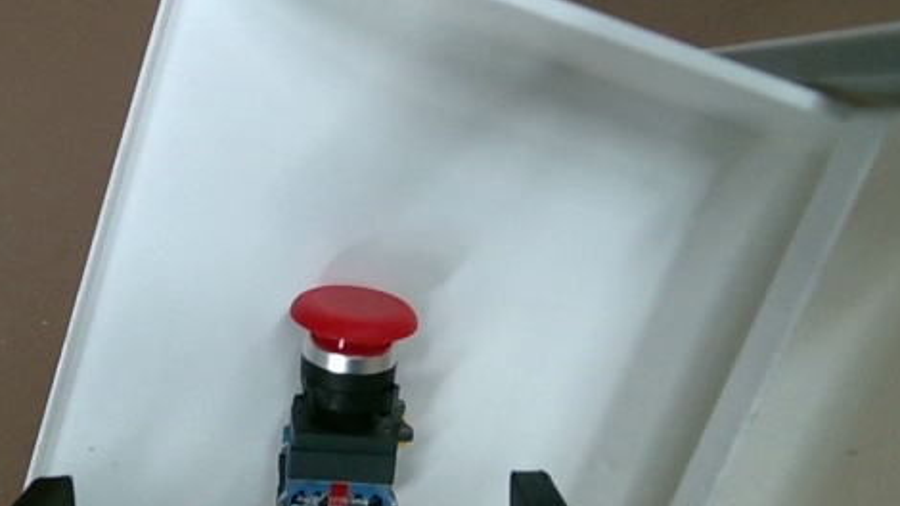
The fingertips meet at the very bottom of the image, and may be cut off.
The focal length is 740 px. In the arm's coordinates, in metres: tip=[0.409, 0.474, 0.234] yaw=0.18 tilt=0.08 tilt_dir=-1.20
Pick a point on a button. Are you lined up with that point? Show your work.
Button: pixel (347, 416)
Going straight down, the gripper lands at: (300, 378)
Gap right in the picture ≈ 0.014 m
Gap up in the picture ≈ -0.010 m
Picture right, in the arm's axes = (cos(yaw), sin(yaw)) = (cos(0.18), sin(0.18)) = (0.984, 0.179)
Picture up, in the arm's axes = (-sin(yaw), cos(yaw)) = (-0.179, 0.984)
Move = gap right × picture right + gap up × picture up = 0.014 × (0.984, 0.179) + (-0.010) × (-0.179, 0.984) = (0.016, -0.007) m
New position = tip + move = (0.409, 0.474) + (0.016, -0.007) = (0.425, 0.467) m
Length of the move = √(0.016² + (-0.007)²) = 0.017 m
Lined up (within 0.02 m)? 0.017 < 0.02, so yes
